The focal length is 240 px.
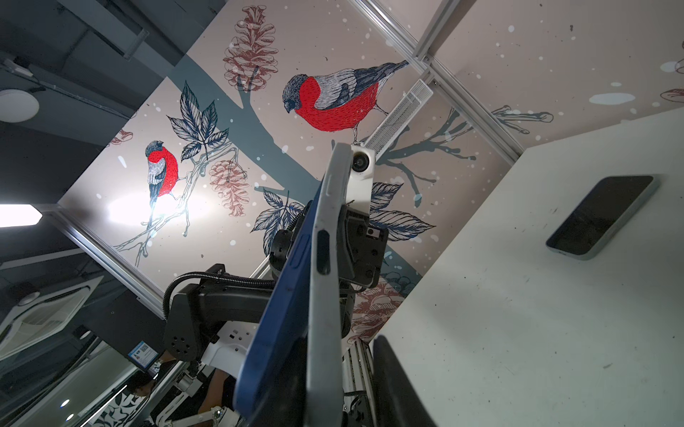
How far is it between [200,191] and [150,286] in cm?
30.3

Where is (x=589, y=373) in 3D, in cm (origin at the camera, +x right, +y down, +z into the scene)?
(27.9, 17.2, 26.9)

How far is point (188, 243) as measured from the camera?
28.63 inches

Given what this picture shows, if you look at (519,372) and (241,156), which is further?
(241,156)

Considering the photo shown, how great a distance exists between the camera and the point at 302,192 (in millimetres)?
743

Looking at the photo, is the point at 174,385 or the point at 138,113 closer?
the point at 138,113

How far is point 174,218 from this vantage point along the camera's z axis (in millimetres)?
723

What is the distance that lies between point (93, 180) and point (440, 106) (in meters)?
1.060

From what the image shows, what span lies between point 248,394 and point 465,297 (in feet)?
1.754

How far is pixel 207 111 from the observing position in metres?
0.721

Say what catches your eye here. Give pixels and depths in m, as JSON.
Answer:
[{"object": "blue phone case", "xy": [285, 295], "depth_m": 0.084}]

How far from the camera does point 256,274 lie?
731 millimetres

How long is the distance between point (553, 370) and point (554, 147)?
51.9cm

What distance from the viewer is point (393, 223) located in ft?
2.486

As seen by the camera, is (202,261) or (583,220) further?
(202,261)

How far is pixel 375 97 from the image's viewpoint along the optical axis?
0.744 m

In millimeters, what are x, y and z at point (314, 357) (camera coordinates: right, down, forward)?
(-8, 40, 69)

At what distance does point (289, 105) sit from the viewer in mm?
734
